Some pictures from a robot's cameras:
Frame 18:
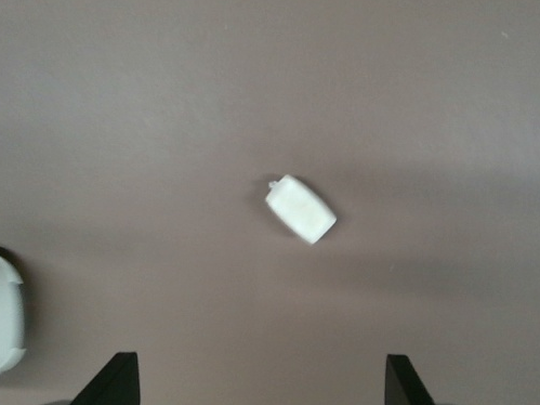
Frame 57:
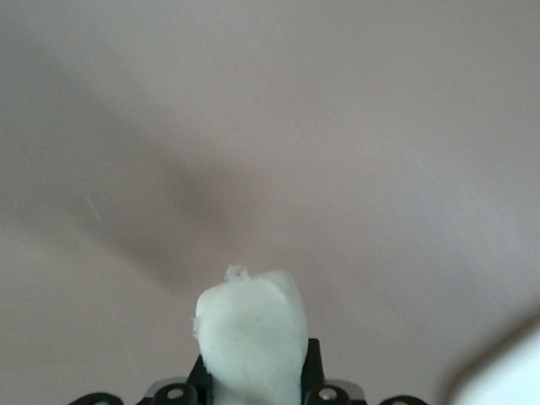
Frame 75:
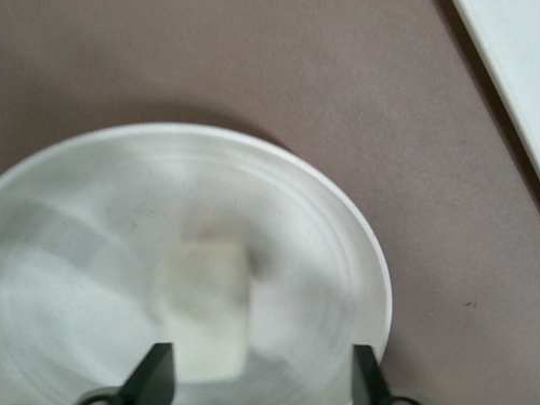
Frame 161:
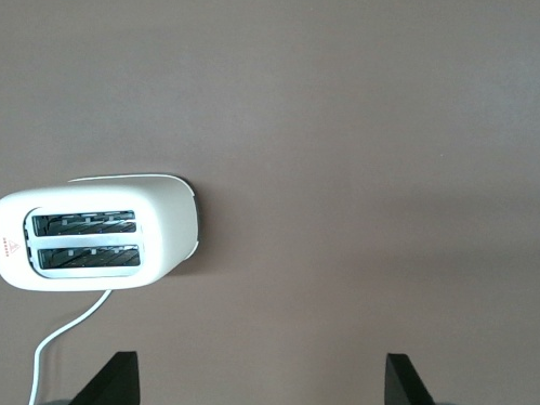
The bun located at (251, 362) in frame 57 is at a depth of 13.5 cm.
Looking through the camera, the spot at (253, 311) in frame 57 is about 13.7 cm away.
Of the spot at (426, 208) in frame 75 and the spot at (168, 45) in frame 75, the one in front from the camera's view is the spot at (168, 45) in frame 75.
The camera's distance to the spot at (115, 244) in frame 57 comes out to 21.9 cm.
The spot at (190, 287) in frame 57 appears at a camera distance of 22.7 cm.
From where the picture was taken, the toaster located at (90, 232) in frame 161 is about 54.0 cm away.
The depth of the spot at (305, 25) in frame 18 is 38.9 cm.
